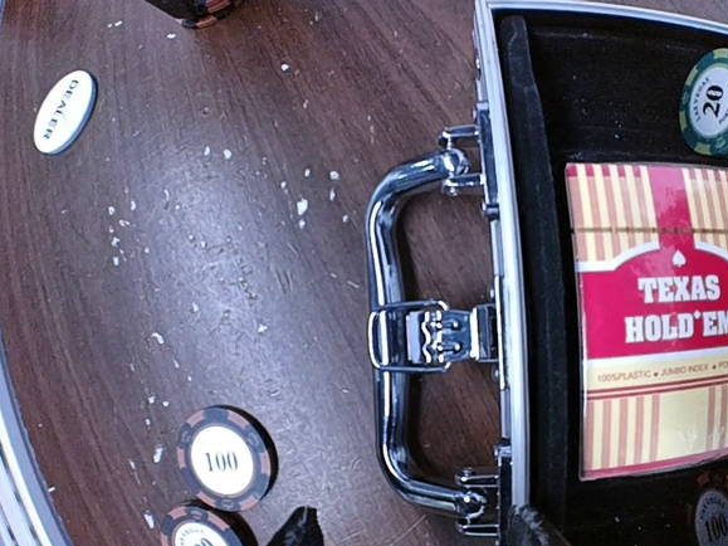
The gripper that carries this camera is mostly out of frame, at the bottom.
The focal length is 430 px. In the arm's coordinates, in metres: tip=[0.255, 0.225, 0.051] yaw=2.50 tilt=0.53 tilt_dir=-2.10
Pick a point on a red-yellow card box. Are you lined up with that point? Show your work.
Red-yellow card box: pixel (663, 316)
Spot straight below the gripper: (420, 495)
Offset right in the picture ≈ 0.070 m
Offset up in the picture ≈ 0.050 m
Picture right, in the arm's axes = (cos(yaw), sin(yaw)) = (cos(2.50), sin(2.50)) = (-0.801, 0.598)
Picture up, in the arm's axes = (-sin(yaw), cos(yaw)) = (-0.598, -0.801)
Move = offset right × picture right + offset up × picture up = 0.070 × (-0.801, 0.598) + 0.050 × (-0.598, -0.801) = (-0.086, 0.002) m
Target = tip + move = (0.255, 0.225) + (-0.086, 0.002) = (0.169, 0.227) m
Distance to move = √((-0.086)² + 0.002²) = 0.086 m
Lined up (within 0.02 m)? 0.086 ≥ 0.02, so no
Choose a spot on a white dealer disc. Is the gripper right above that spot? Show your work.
White dealer disc: pixel (64, 111)
Spot straight below the gripper: (420, 495)
Offset right in the picture ≈ -0.180 m
Offset up in the picture ≈ 0.160 m
Picture right, in the arm's axes = (cos(yaw), sin(yaw)) = (cos(2.50), sin(2.50)) = (-0.801, 0.598)
Picture up, in the arm's axes = (-sin(yaw), cos(yaw)) = (-0.598, -0.801)
Move = offset right × picture right + offset up × picture up = -0.180 × (-0.801, 0.598) + 0.160 × (-0.598, -0.801) = (0.049, -0.236) m
Target = tip + move = (0.255, 0.225) + (0.049, -0.236) = (0.304, -0.011) m
Distance to move = √(0.049² + (-0.236)²) = 0.241 m
Lined up (within 0.02 m)? 0.241 ≥ 0.02, so no
